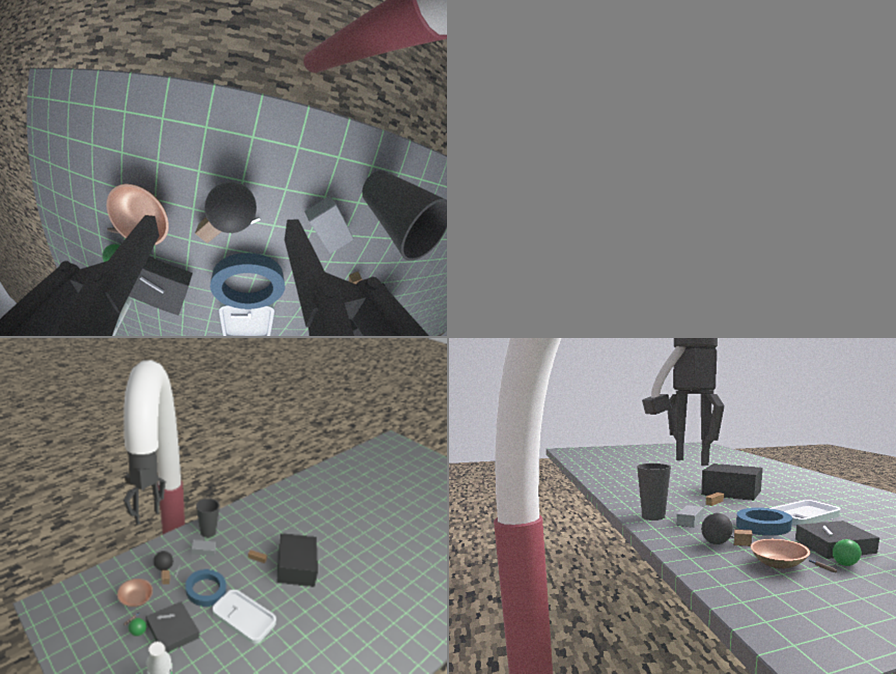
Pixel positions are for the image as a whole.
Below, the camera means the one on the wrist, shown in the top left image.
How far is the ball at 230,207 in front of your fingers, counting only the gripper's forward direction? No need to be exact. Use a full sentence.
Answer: Depth-wise, along the approach, the ball at 230,207 lies in front of the fingers by 10 cm.
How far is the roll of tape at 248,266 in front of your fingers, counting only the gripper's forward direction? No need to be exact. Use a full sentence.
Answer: Depth-wise, along the approach, the roll of tape at 248,266 lies in front of the fingers by 12 cm.
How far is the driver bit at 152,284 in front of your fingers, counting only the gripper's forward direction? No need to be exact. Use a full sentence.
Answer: Depth-wise, along the approach, the driver bit at 152,284 lies in front of the fingers by 12 cm.
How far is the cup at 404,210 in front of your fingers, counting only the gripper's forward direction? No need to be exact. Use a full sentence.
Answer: Depth-wise, along the approach, the cup at 404,210 lies in front of the fingers by 5 cm.
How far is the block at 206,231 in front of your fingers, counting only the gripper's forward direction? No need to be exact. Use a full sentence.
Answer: Depth-wise, along the approach, the block at 206,231 lies in front of the fingers by 13 cm.
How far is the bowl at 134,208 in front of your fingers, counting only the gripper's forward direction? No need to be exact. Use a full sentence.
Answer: Depth-wise, along the approach, the bowl at 134,208 lies in front of the fingers by 15 cm.
